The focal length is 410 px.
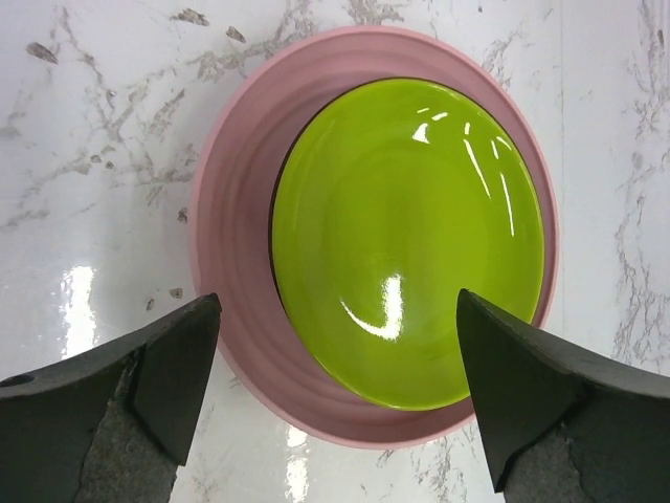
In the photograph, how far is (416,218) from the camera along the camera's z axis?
20.7cm

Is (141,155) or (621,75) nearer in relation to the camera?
(141,155)

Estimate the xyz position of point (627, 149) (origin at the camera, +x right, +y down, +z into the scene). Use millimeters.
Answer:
(214, -78, 303)

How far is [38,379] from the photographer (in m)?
0.07

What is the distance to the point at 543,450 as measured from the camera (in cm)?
8.5

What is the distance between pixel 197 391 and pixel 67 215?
9.6 centimetres

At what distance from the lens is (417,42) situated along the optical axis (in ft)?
0.65

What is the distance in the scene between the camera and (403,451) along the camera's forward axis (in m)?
0.22

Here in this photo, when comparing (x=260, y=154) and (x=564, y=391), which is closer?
(x=564, y=391)

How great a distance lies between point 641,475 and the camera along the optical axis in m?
0.06

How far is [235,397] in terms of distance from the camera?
0.19 meters

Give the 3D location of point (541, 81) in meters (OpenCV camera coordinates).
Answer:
(0.133, -0.114, 0.270)

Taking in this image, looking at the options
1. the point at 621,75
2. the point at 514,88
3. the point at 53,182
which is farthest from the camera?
the point at 621,75

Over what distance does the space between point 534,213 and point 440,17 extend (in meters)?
0.13

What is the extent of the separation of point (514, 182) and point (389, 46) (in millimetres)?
94

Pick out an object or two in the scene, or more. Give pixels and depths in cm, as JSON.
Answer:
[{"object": "pink plate", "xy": [236, 220], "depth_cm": 16.6}, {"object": "lime green plate", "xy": [408, 232], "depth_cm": 20.5}]

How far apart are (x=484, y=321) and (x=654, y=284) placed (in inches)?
10.90

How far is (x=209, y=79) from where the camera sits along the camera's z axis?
18.7 cm
